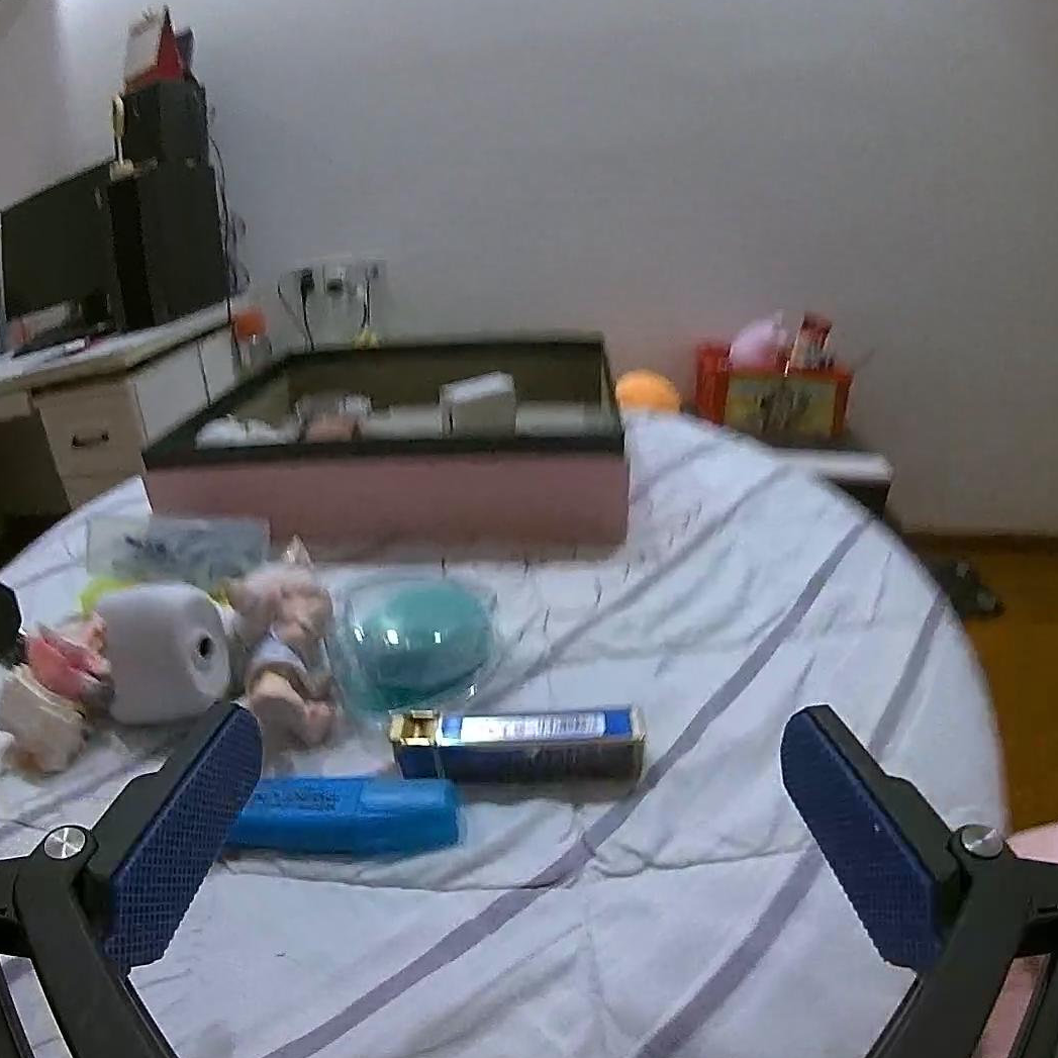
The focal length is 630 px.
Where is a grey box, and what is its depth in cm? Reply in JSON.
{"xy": [167, 651], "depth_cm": 19.0}
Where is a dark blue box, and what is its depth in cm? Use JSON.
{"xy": [531, 742], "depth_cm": 18.4}
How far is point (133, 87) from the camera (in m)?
0.936
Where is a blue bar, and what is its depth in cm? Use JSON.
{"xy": [349, 812], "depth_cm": 16.3}
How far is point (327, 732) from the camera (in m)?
0.207
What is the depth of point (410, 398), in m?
0.521
